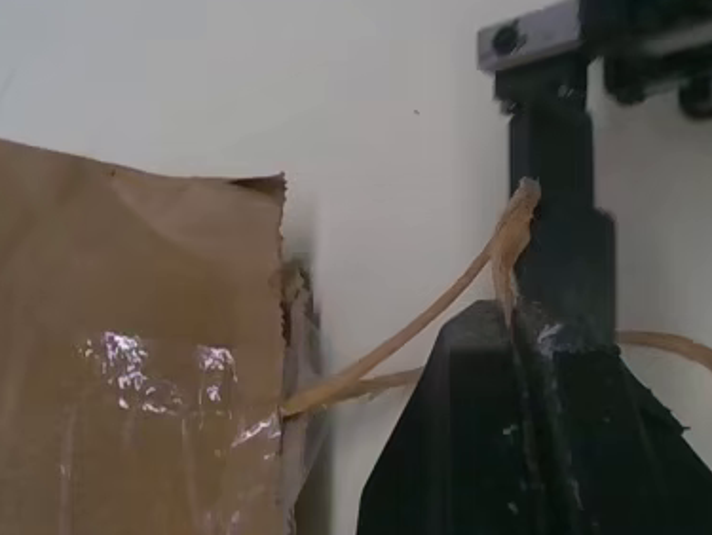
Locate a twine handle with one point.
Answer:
[397, 342]

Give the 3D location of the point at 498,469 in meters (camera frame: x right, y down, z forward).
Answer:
(0.012, 0.017, 0.062)

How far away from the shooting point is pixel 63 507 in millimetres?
171

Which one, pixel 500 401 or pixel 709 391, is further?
pixel 709 391

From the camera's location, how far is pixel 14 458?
175 mm

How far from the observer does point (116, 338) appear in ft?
0.620

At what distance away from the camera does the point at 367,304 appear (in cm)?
20.6

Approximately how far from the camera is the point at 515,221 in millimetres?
120

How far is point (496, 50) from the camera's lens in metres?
0.137

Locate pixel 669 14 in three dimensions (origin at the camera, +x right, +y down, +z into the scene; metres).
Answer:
(0.044, -0.036, 0.101)

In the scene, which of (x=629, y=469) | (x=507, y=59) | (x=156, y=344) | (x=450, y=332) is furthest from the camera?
(x=156, y=344)

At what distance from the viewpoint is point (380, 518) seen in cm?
6.3

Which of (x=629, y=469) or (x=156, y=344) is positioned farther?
(x=156, y=344)

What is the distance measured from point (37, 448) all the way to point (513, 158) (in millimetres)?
123

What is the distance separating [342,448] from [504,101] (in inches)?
3.72

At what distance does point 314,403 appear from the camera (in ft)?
0.614
